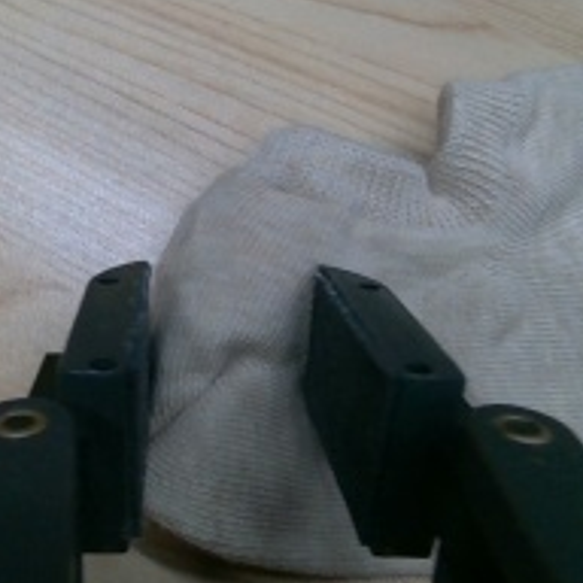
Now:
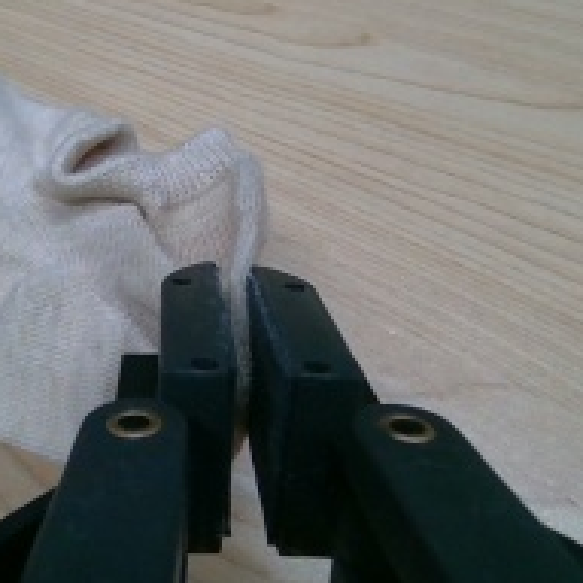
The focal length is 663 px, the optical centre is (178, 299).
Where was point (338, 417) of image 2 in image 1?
on the gripper
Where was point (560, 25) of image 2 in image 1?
out of view
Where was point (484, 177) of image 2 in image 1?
[345, 131]
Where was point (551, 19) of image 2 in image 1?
out of view
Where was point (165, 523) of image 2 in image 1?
on the gripper
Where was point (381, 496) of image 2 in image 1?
on the gripper
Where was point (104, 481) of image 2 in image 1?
on the gripper
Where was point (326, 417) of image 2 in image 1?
on the gripper
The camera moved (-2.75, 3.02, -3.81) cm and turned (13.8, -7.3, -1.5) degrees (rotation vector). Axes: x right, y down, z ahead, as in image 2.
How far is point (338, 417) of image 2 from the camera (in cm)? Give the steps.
Same point in image 1: it moves with the camera, so can't triangulate
Depth by eye ≈ 7.5 cm
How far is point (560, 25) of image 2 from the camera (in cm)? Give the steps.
Same point in image 1: out of view, so can't triangulate
Depth by eye ≈ 20.0 cm
